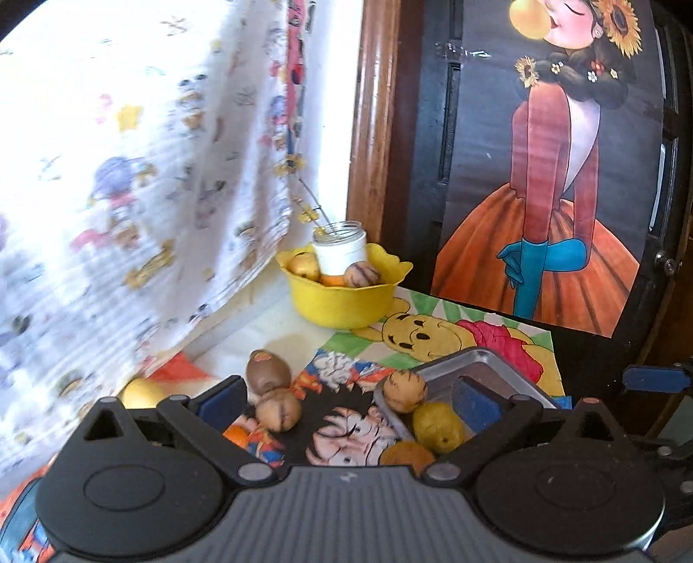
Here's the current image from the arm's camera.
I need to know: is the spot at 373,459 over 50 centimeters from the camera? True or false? False.
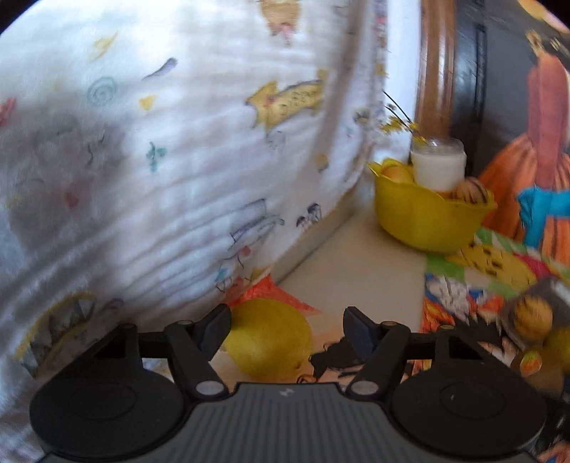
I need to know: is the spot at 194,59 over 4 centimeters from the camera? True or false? True.
